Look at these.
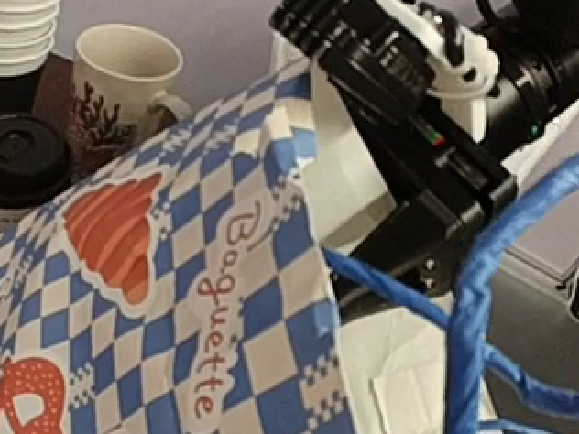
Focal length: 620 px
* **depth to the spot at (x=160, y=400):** 15cm.
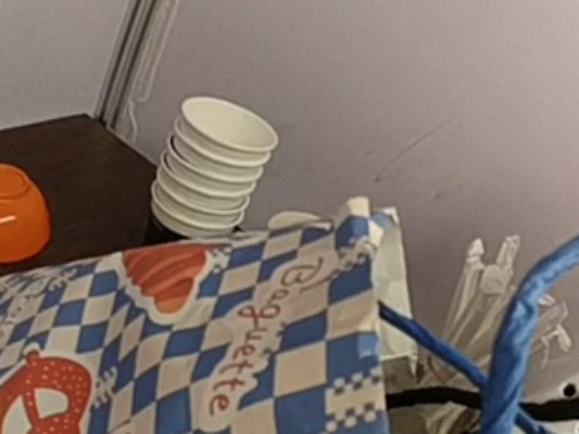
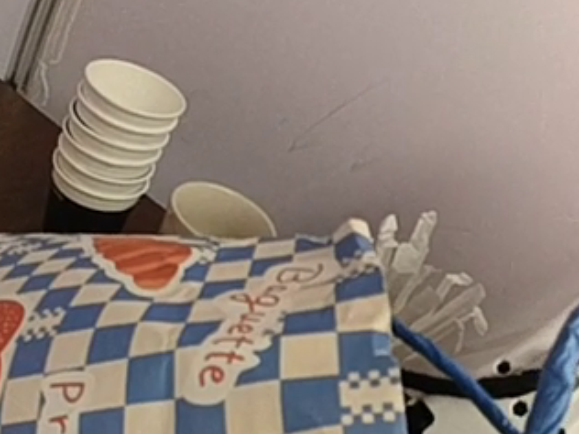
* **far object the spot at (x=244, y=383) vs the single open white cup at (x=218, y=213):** The single open white cup at (x=218, y=213).
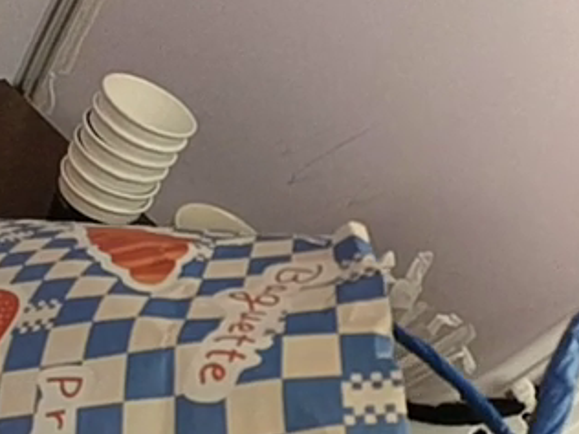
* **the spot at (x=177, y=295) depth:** 16cm.
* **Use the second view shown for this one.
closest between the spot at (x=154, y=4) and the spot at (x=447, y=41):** The spot at (x=447, y=41).
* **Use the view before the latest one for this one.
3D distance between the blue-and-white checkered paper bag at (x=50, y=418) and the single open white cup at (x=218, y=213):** 39cm.
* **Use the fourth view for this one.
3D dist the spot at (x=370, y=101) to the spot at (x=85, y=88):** 41cm.
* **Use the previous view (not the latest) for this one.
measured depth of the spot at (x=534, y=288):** 62cm.
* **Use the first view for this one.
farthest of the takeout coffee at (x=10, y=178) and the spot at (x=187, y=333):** The takeout coffee at (x=10, y=178).
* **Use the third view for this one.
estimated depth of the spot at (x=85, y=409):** 14cm.
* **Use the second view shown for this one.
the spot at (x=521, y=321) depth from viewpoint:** 9cm.
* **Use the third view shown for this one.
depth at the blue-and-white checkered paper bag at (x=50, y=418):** 14cm.
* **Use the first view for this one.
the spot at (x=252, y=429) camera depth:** 13cm.
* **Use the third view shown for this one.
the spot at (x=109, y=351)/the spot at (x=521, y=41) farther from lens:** The spot at (x=521, y=41).
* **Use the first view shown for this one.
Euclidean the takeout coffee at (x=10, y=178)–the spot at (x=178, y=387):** 28cm.
